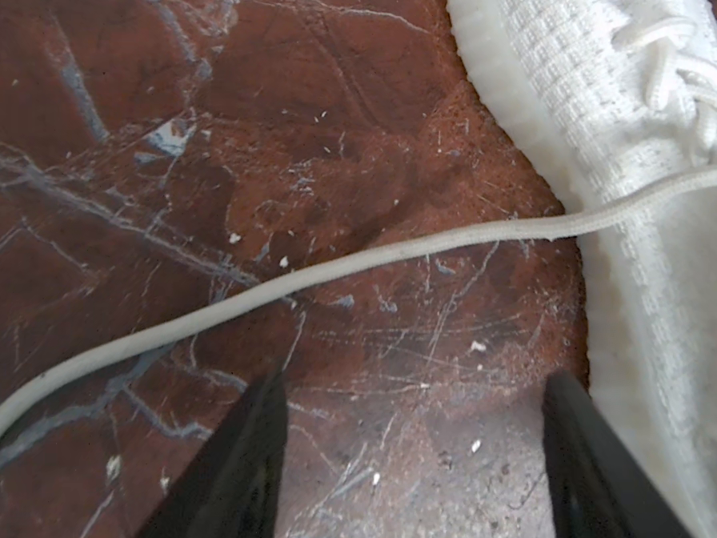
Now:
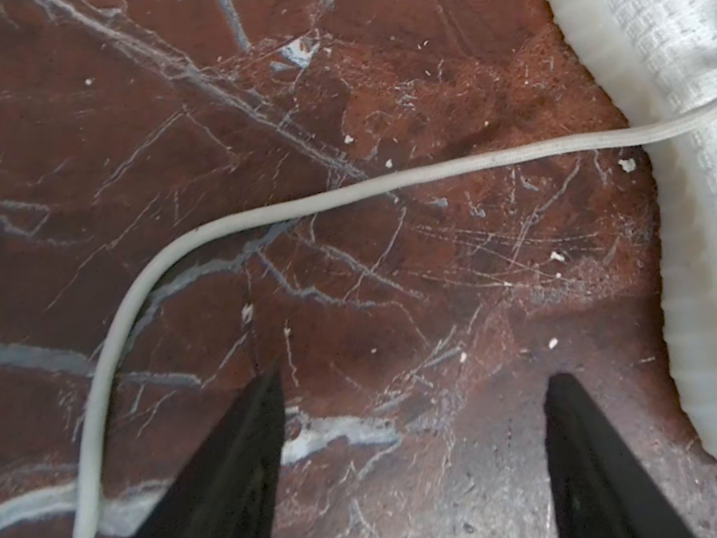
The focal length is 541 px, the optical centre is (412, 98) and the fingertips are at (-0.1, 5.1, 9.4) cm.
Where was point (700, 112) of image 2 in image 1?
[624, 204]
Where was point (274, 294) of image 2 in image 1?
[146, 438]
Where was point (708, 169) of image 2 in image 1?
[632, 259]
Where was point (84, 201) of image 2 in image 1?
out of view
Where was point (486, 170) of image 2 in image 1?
[396, 261]
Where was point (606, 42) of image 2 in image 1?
[523, 108]
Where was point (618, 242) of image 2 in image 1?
[542, 320]
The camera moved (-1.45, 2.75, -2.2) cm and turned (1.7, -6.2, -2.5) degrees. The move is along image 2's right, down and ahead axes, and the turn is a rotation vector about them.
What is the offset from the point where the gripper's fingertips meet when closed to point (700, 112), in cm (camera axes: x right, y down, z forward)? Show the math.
Match in image 1: (624, 204)
Lens distortion: small
Corrected for the turn = (624, 204) rotated by (-1.7, 6.2, 2.5) degrees = (691, 238)
Parallax in y = 238 - 112 = 126 px
Pixels from centre = 238 - 98 = 140 px
Depth = (focal length · move down - pixels from centre · move ahead) / parallax = (541 · 2.75 - 140 · (-2.2)) / 126 = (1487.75 - (-308)) / 126 = 1795.75 / 126 = 14.3 cm
Right of the camera = (x - centre x) · depth / focal length = (700 - 412) · 14.3 / 541 = 7.6 cm
Down from the camera = (y - centre y) · depth / focal length = (112 - 98) · 14.3 / 541 = 0.4 cm
From the fingertips = (right, down, depth) - fingertips = (7.6, 0.4, 14.3) - (-0.1, 5.1, 9.4) = (7.7, -4.7, 4.9) cm
Would closing now pinch that exact spot? no
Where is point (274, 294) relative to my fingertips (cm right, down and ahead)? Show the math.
Match in image 1: (146, 438)
Lens distortion: small
Corrected for the turn = (146, 438) rotated by (-1.7, 6.2, 2.5) degrees = (197, 434)
Parallax in y = 434 - 294 = 140 px
Pixels from centre = 434 - 98 = 336 px
Depth = (focal length · move down - pixels from centre · move ahead) / parallax = (541 · 2.75 - 336 · (-2.2)) / 140 = (1487.75 - (-739.2)) / 140 = 2226.95 / 140 = 15.9 cm
Right of the camera ≈ -4.1 cm
Down from the camera ≈ 5.4 cm
From the fingertips = (right, down, depth) - fingertips = (-4.1, 5.4, 15.9) - (-0.1, 5.1, 9.4) = (-4.0, 0.3, 6.5) cm
Would closing now pinch that exact spot? no
